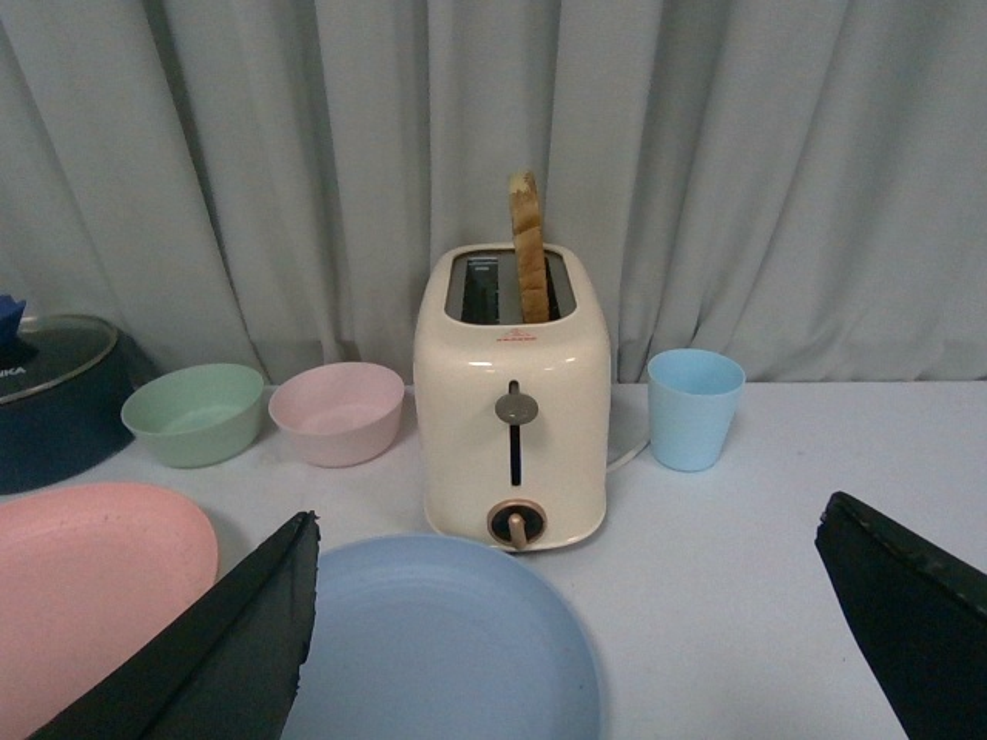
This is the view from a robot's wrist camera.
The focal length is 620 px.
In the photo, do the fingertips sit to the right or to the left of the light blue plate at (443, 640)?
Answer: Right
the spot where the light blue plate at (443, 640) is: what camera-relative move (left/right, up/down, forward/back) gets the toaster at (512, 393) there? No need to be exact.
Answer: 42mm left; 152mm down; 18mm forward
